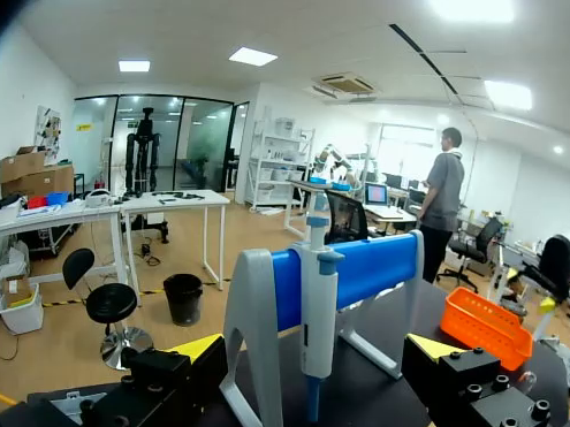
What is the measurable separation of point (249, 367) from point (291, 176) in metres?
4.760

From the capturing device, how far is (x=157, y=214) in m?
2.735

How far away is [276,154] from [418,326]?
14.891ft

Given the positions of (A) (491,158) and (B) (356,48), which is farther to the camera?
(A) (491,158)

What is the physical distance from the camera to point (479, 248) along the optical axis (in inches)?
90.81

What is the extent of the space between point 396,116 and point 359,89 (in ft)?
5.075

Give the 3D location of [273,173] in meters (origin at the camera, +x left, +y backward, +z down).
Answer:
(0.233, -4.783, -0.795)

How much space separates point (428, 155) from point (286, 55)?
3.857m

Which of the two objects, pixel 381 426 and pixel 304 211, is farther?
pixel 304 211

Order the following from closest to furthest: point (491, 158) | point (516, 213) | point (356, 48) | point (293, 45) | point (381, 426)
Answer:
point (381, 426)
point (356, 48)
point (293, 45)
point (516, 213)
point (491, 158)

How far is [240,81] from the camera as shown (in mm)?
4499

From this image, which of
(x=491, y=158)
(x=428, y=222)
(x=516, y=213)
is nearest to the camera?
(x=428, y=222)

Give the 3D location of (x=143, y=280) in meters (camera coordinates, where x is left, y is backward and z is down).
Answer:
(1.286, -1.869, 0.540)

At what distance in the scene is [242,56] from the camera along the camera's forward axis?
10.262 ft

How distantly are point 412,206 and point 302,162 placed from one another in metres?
2.676

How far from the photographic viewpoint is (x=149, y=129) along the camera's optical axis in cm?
242.7

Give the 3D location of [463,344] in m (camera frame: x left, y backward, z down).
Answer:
(-0.447, -0.427, 0.319)

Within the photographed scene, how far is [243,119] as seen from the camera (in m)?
5.438

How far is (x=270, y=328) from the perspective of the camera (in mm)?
180

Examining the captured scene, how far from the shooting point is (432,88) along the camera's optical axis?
2.815 metres

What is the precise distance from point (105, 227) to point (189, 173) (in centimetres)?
280.7

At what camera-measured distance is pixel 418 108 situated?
3732mm

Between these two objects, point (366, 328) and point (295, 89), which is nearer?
point (366, 328)
